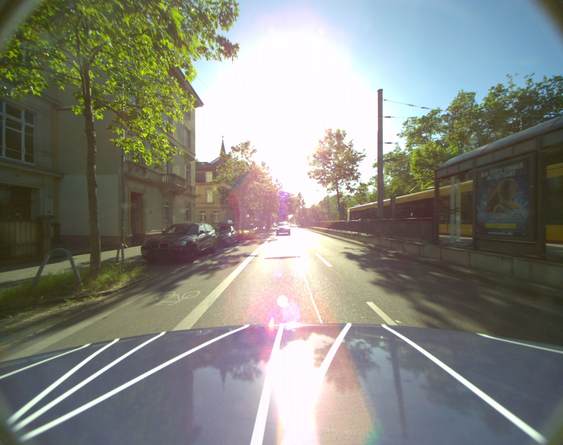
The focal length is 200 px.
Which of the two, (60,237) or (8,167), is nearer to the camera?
(8,167)

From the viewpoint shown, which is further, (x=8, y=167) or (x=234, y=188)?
(x=234, y=188)

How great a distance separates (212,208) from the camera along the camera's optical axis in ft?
111

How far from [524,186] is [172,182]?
1788 cm

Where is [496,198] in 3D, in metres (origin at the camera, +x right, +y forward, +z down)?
(5.20, 4.80, -0.63)

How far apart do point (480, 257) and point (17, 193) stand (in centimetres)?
2175

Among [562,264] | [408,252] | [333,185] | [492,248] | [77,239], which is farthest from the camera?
[333,185]

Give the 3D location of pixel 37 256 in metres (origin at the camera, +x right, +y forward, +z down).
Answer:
(-9.84, 7.94, 1.28)

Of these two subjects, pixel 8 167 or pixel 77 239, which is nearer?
pixel 8 167

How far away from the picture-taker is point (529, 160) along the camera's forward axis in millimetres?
4167

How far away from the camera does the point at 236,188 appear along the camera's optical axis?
72.6 ft

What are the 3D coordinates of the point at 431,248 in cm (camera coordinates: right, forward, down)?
(513, 680, 82)

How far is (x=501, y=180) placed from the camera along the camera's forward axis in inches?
185

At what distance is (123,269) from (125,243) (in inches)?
308

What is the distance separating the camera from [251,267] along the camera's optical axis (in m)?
7.60

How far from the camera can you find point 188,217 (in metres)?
20.5

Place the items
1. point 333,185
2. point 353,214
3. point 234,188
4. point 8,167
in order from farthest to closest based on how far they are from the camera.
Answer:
point 353,214 > point 333,185 > point 234,188 > point 8,167

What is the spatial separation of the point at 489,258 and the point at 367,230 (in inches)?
298

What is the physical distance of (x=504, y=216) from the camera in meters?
4.64

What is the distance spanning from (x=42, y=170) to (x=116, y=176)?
362cm

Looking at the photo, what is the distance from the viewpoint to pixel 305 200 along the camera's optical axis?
77.1 metres

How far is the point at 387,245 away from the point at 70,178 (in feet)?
59.2

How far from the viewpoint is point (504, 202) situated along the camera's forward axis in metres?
4.65
